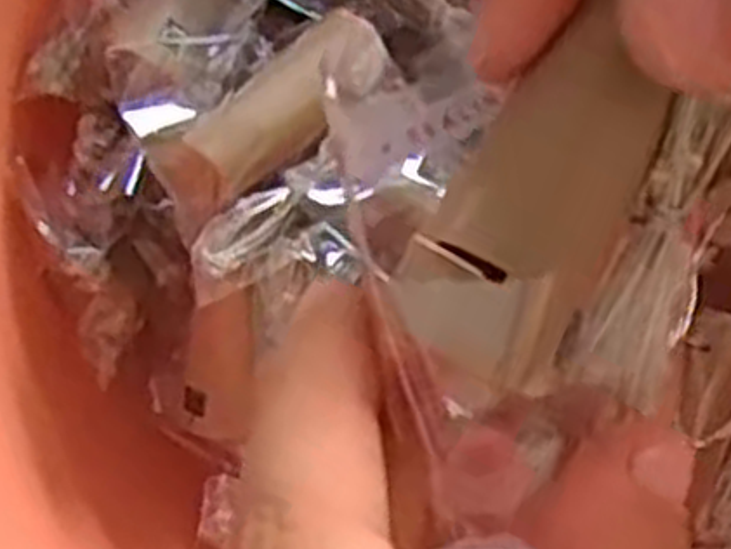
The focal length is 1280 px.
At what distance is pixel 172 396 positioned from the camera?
294 millimetres

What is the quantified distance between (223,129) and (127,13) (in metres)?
0.034

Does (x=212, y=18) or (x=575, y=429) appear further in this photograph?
(x=212, y=18)

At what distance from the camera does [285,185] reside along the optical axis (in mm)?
277

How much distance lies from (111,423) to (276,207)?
0.077m

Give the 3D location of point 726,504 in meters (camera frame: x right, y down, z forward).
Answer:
(0.093, 0.059, 0.323)

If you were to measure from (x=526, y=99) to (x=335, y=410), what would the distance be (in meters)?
0.038

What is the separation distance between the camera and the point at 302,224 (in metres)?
0.277

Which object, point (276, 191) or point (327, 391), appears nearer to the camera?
point (327, 391)

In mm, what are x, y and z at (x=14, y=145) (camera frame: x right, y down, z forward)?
(-78, -29, 291)

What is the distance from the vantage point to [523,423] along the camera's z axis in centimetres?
13.4

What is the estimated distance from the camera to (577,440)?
0.135 meters

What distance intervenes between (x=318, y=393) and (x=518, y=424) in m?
0.022

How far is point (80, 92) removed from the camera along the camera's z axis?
29.2 centimetres

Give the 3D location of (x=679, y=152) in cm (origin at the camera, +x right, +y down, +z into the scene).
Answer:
(3.4, -1.3, 13.9)

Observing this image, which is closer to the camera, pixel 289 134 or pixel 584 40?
pixel 584 40

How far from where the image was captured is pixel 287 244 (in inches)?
10.98

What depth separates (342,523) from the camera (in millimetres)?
120

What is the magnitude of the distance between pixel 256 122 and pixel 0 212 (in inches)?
2.48

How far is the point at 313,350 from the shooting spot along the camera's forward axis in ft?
0.441

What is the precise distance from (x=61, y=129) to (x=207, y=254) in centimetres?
5.5
